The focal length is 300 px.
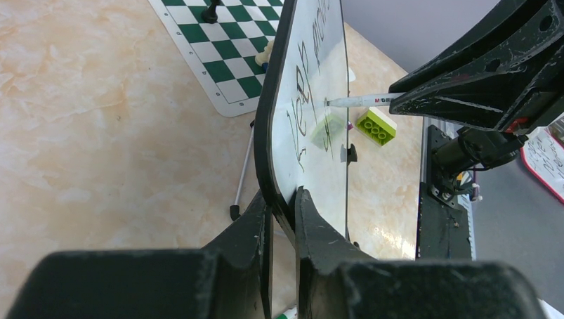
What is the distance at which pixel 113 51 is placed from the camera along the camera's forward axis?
36.8 cm

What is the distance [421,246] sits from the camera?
47.0 centimetres

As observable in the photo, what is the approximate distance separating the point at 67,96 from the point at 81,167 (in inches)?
3.33

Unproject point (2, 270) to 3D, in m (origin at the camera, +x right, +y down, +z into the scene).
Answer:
(-0.213, 0.084, 0.230)

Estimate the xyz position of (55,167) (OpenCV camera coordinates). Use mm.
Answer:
(-210, 7, 279)

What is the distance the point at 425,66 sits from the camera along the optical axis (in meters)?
0.230

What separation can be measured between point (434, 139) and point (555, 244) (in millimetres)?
394

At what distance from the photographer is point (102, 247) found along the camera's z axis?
0.877ft

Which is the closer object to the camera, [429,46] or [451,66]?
[451,66]

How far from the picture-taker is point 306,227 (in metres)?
0.095

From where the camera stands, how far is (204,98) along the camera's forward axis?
0.401 meters

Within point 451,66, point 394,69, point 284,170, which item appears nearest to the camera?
point 284,170

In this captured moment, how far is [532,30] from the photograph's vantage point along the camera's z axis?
0.550 feet

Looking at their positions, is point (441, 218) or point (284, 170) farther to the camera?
point (441, 218)

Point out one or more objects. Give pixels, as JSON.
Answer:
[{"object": "marker", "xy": [359, 100]}, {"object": "board", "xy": [317, 165]}]

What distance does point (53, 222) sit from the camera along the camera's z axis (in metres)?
0.259

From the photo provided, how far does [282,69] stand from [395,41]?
75.0 centimetres

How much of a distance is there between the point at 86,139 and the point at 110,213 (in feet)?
0.272
